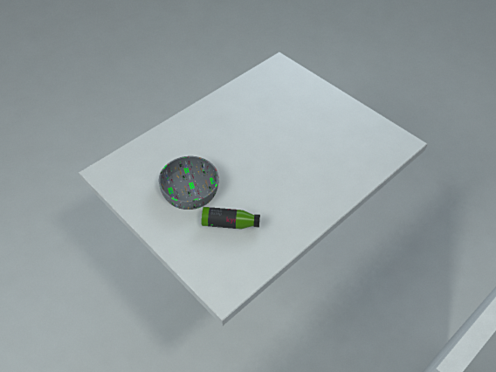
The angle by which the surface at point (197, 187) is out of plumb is 90°.
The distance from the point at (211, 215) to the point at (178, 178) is 7 in.
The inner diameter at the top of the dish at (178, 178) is 5 in.
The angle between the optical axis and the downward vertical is 39°.
